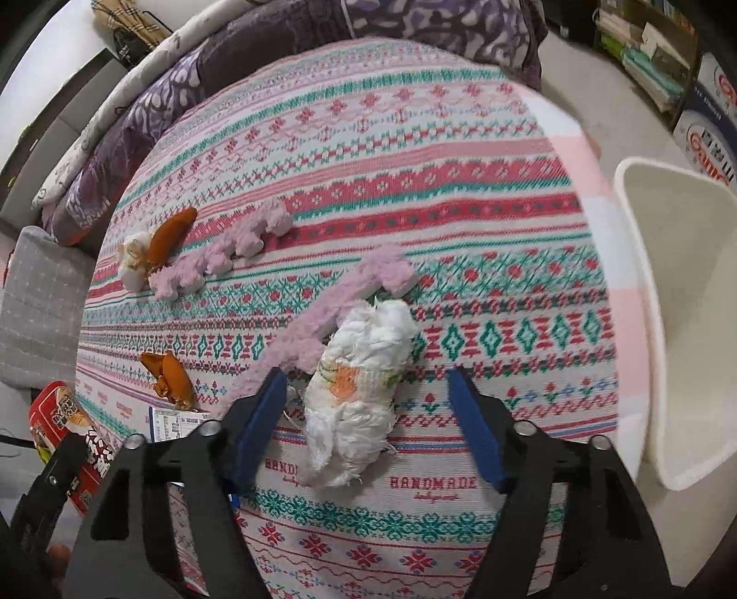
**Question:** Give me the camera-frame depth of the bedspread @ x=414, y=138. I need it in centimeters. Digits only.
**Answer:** 16.7

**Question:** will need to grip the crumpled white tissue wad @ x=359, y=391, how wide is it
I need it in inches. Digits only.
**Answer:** 1.4

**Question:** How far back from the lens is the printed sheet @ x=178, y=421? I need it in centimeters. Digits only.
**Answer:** 14.0

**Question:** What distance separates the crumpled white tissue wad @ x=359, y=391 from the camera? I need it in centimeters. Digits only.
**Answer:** 10.6

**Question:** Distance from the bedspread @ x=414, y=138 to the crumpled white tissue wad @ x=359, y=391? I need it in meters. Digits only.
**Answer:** 0.159

